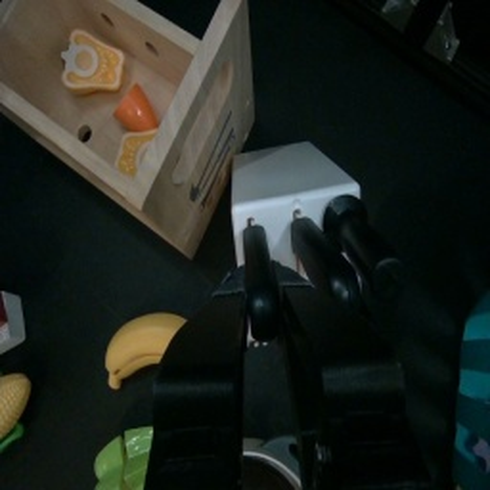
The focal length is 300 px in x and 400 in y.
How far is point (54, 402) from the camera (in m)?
0.28
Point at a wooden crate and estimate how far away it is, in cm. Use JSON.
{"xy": [201, 96], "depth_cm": 18.5}
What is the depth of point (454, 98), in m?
0.30
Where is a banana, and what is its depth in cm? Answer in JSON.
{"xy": [140, 343], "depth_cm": 25.2}
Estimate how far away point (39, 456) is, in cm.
27.1
